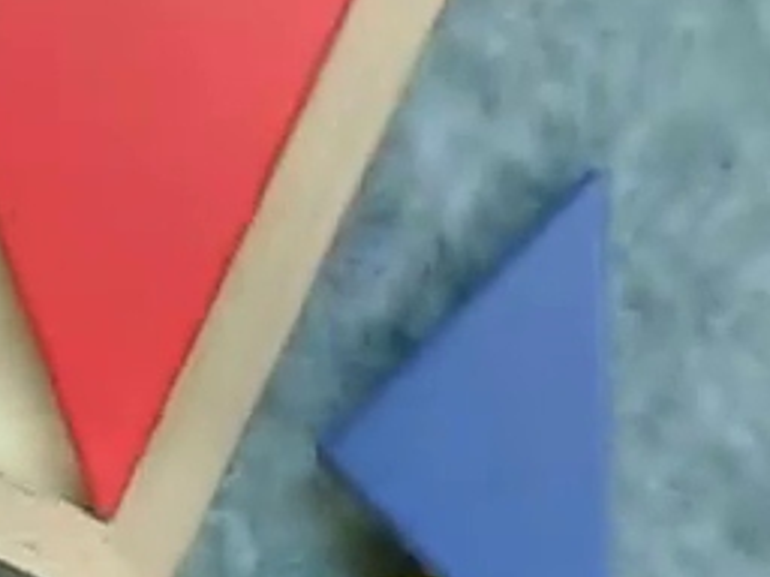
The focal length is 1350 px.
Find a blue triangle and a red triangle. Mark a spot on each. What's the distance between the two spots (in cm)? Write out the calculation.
Blue triangle: pixel (479, 449), depth ≈ 15.4 cm
Red triangle: pixel (133, 25), depth ≈ 15.3 cm
Difference in the image plane ≈ 6.2 cm
Depth difference = 15.4 - 15.3 = 0.1 cm
Distance = √(difference in the image plane² + depth difference²) = √(6.2² + 0.1²) = 6.2 cm
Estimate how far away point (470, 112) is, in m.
0.16
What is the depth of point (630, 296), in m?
0.17
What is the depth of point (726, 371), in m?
0.17
